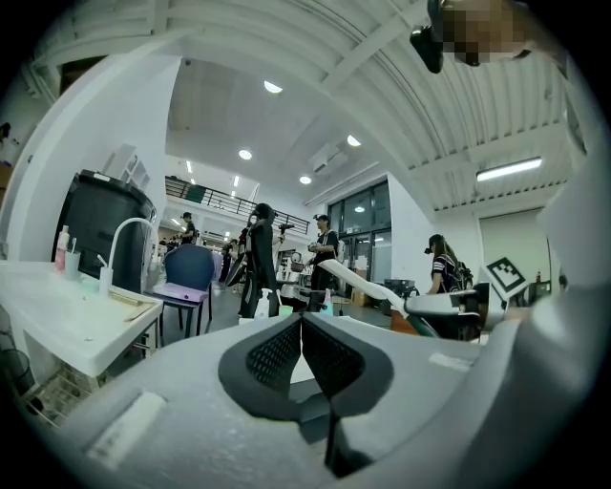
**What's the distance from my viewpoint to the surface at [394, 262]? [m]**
3.741 m

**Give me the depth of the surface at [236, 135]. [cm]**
401.2 cm

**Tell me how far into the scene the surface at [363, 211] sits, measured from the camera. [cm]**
538.3 cm

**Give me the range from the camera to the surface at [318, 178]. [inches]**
233.3 in

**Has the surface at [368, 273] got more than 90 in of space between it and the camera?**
yes

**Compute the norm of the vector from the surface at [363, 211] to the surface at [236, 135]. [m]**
5.455 m

